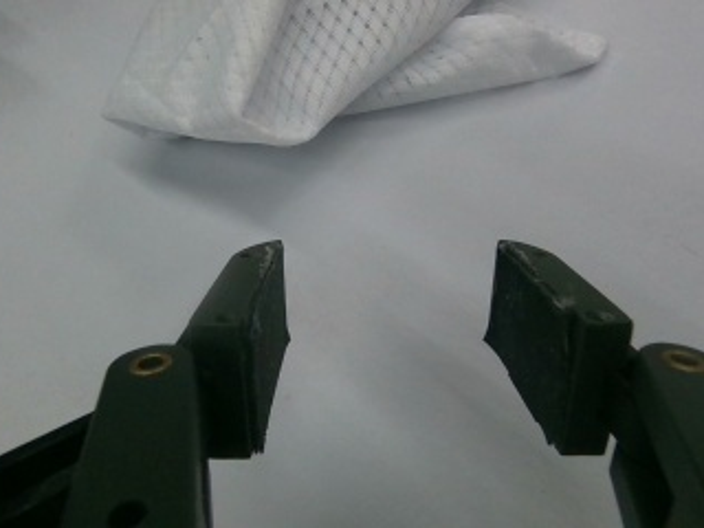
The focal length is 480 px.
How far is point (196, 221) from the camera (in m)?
0.184
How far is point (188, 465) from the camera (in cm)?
5.2
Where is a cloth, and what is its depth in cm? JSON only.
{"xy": [326, 67], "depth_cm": 16.5}
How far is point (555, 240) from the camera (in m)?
0.158
